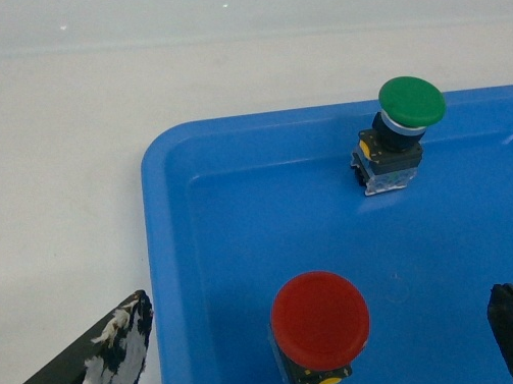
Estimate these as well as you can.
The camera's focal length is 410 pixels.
Looking at the picture, what's the actual width of the red button at <320, 319>? Measure in mm. A rough figure will do. Format: JSON Answer: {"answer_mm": 37}
What depth does the camera see the shallow blue tray at <208, 262> at? Measure in mm. A rough figure will do. Format: JSON Answer: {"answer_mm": 247}
If I'm looking through this camera, how far away is the green button at <409, 104>? Measure in mm. A rough figure will do. Format: JSON Answer: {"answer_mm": 228}
How far away from the viewer does the red button at <320, 319> sit? Measure in mm. A rough figure will do. Format: JSON Answer: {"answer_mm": 156}
